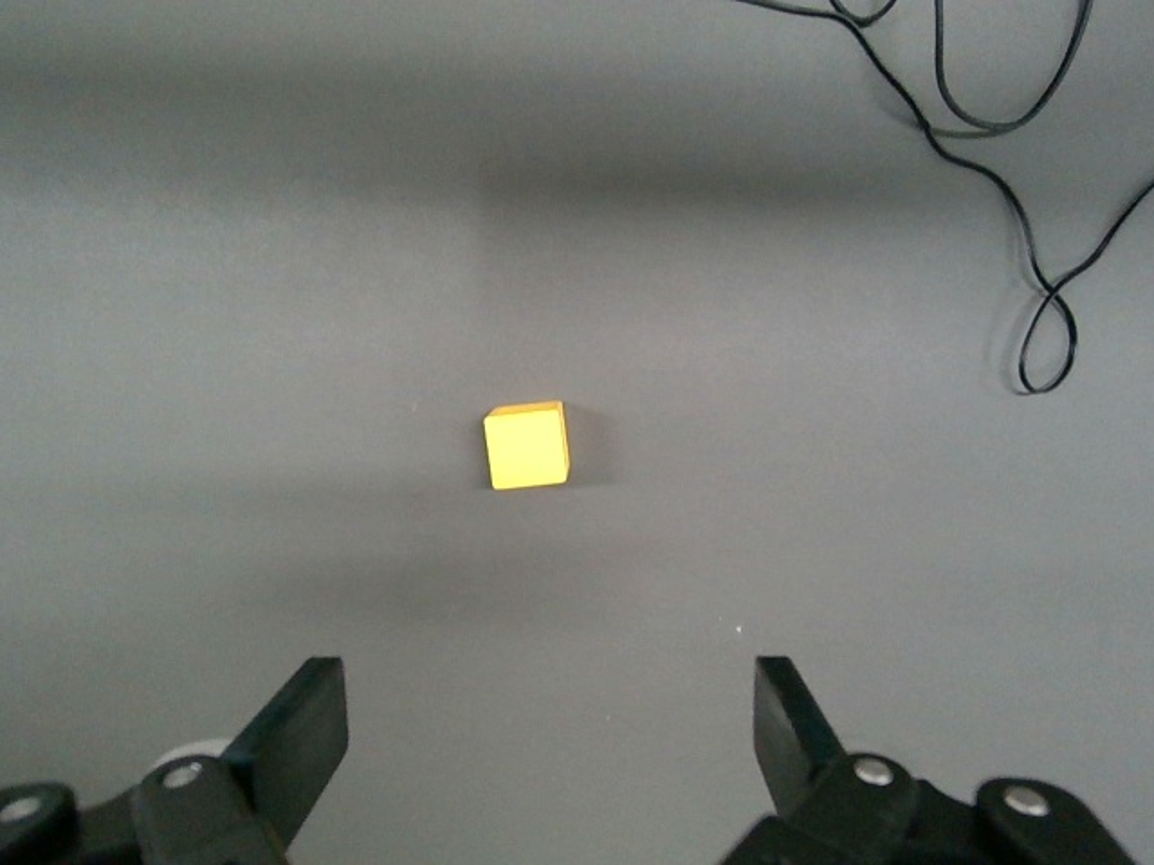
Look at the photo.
- I'd like to know the width of the yellow block. (in inches)
- Roughly 2.1 inches
